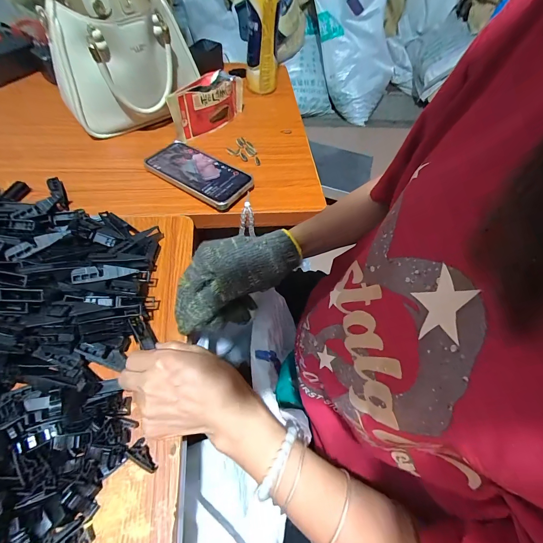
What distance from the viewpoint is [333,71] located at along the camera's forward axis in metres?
1.483

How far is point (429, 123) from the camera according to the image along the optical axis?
21.1 cm

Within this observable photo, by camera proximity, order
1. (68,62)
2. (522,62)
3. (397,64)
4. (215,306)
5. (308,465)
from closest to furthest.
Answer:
(522,62)
(308,465)
(215,306)
(68,62)
(397,64)

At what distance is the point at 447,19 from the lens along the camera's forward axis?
5.689 ft

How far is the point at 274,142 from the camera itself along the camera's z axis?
536 mm

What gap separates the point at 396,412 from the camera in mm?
169

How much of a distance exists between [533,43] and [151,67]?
1.562 feet

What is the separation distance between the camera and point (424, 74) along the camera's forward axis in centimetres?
161.4

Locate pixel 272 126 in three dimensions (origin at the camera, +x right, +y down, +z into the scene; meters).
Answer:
(0.001, -0.277, 0.554)

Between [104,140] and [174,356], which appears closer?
[174,356]

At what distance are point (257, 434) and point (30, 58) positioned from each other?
814 millimetres

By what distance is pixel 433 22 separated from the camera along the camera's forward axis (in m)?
1.734

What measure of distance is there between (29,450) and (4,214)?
285 mm

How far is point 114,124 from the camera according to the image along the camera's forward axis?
49.1 centimetres

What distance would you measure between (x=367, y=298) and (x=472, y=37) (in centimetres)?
209.8

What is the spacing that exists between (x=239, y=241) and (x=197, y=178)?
20.1cm

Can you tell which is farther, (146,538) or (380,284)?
(146,538)

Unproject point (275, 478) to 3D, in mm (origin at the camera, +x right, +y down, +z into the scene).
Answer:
(3, 160, 225)

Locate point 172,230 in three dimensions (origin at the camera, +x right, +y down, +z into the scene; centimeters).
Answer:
(-13.8, -5.8, 40.6)

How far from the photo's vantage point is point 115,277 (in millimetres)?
305

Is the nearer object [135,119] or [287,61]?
[135,119]

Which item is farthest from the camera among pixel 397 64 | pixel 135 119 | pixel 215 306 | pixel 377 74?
pixel 397 64

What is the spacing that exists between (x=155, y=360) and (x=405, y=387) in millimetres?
184
